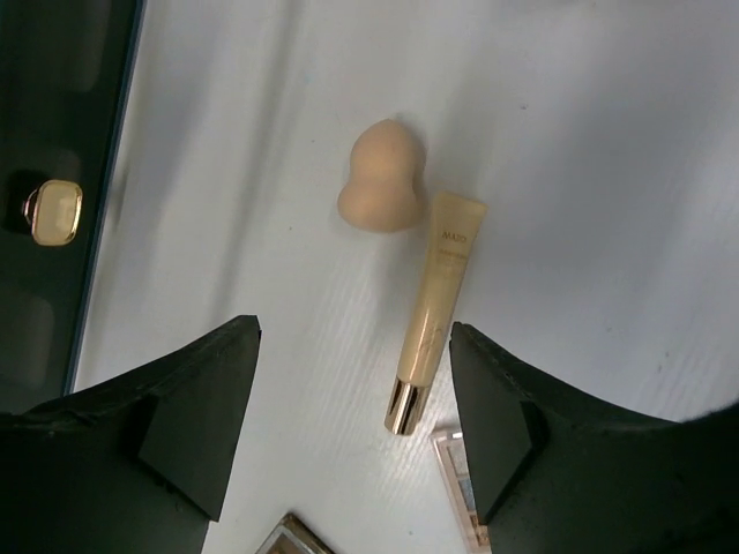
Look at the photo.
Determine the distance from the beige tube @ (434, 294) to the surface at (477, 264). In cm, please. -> 2.9 cm
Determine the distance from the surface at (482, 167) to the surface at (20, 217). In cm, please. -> 26.2 cm
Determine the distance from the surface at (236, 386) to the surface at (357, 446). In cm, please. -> 15.3 cm
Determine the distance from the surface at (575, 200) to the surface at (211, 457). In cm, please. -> 19.5 cm
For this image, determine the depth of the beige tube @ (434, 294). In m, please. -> 0.229 m
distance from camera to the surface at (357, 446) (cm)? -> 26.3 cm
